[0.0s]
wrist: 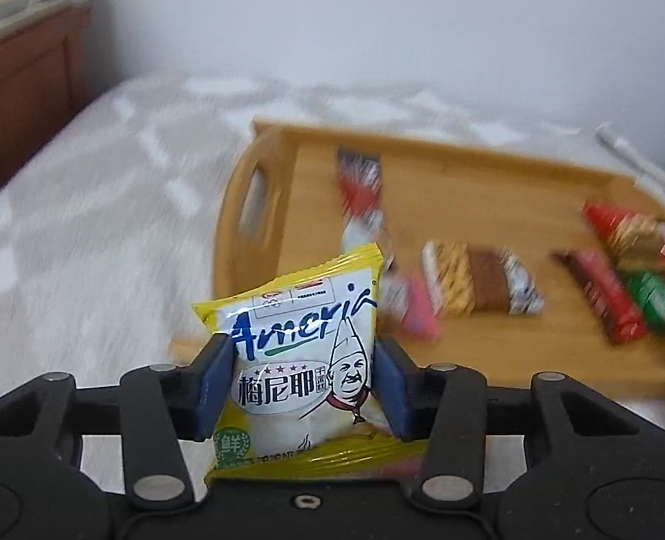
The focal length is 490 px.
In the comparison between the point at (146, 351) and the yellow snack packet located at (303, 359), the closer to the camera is the yellow snack packet located at (303, 359).
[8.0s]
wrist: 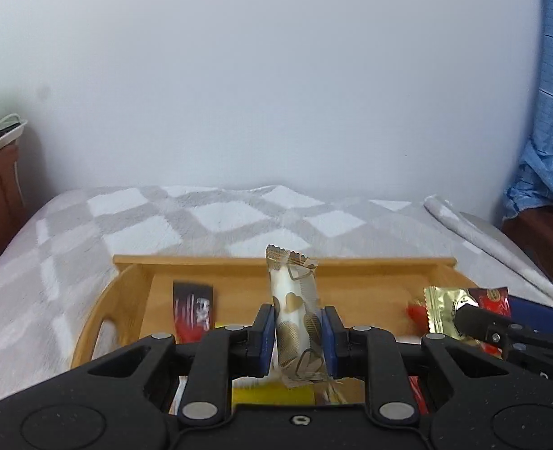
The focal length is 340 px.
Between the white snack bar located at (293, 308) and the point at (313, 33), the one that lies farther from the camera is the point at (313, 33).
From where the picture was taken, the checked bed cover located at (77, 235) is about 15.4 inches away.
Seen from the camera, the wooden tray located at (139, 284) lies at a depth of 11.7 inches.
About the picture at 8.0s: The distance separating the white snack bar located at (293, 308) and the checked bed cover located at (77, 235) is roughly 14.4 inches.
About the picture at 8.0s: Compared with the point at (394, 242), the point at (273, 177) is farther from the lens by 5.4 inches.
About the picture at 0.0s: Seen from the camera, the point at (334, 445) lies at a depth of 5.6 inches.
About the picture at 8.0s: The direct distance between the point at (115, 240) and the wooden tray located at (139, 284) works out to 4.7 inches.
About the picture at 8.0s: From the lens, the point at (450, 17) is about 16.6 inches away.
